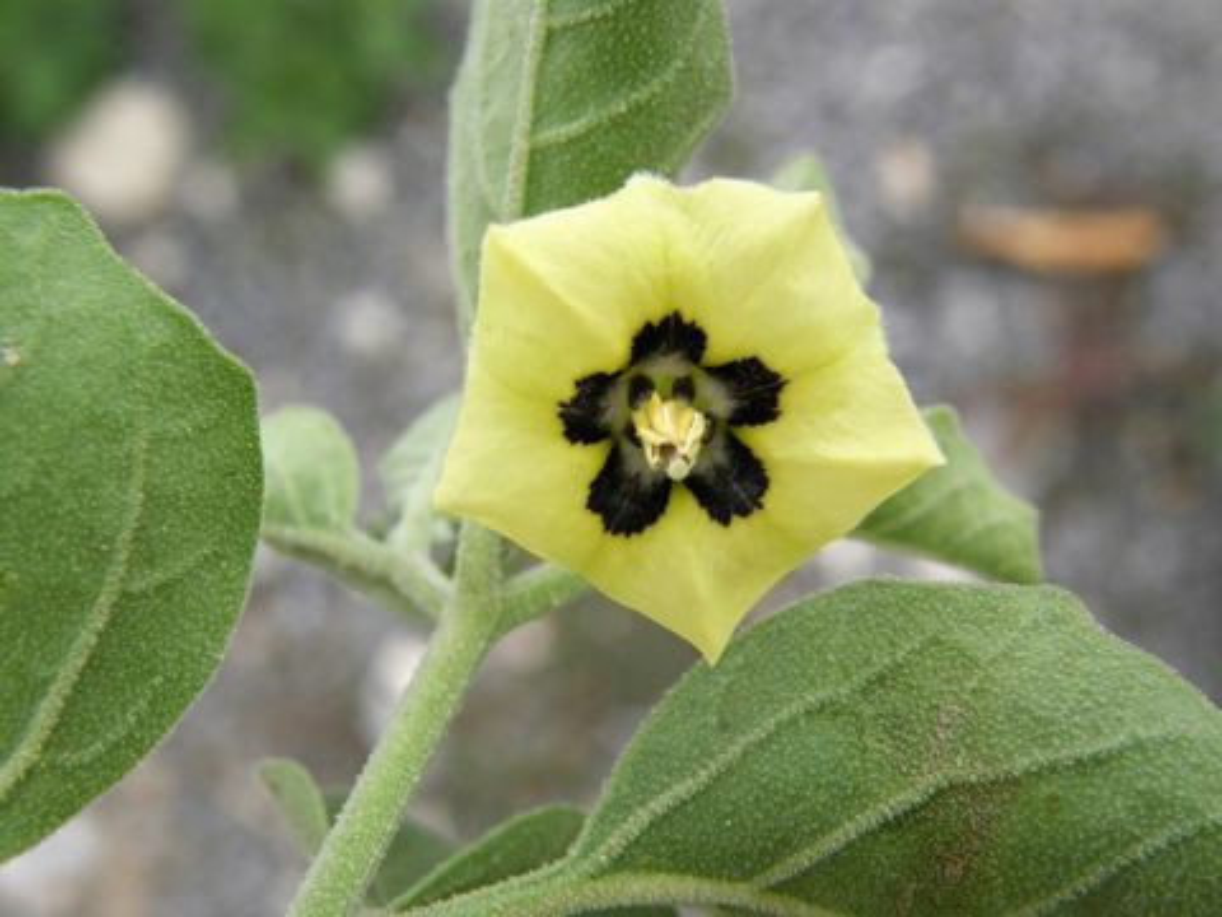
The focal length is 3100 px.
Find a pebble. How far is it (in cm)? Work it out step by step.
Pixel: (123, 151)
Endpoints: (85, 205), (166, 90)
Size in the image = √((166 − 85)² + (205 − 90)²) = 141 px
Real size ≈ 1.5 cm
Distance = focal length × real size ÷ size in the image = 3100 × 1.5 ÷ 141 = 33.0 cm
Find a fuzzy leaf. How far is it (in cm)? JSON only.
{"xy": [500, 854], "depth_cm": 11.0}
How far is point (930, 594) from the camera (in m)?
0.10
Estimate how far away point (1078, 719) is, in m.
0.10
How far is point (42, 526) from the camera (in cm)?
9.8
